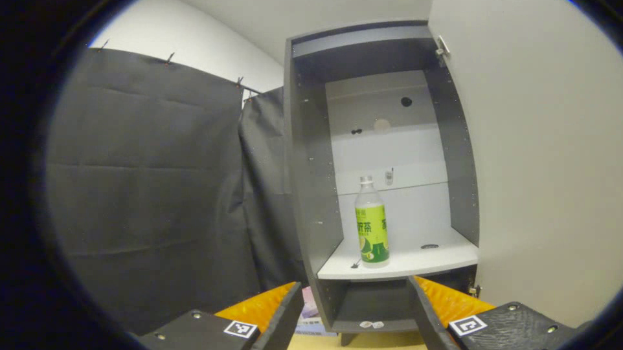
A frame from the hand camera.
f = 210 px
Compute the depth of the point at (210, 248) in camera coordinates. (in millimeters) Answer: 946
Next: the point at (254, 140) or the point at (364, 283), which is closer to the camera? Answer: point at (364, 283)
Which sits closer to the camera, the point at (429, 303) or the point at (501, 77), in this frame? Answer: point at (429, 303)
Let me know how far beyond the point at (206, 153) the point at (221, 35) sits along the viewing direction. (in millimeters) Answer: 432
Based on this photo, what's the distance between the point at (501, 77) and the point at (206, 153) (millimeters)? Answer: 1248
